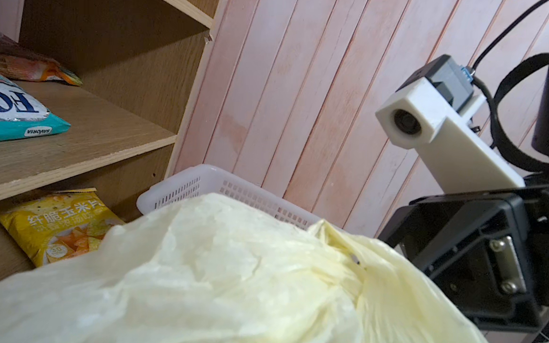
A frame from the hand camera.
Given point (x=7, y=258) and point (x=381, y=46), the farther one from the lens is point (x=381, y=46).
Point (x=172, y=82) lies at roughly 43.8 centimetres from the camera.
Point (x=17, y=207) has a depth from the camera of 37.5 centimetres.
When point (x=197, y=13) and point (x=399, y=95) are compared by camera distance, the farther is point (x=197, y=13).
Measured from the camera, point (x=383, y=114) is 21.4 centimetres away.
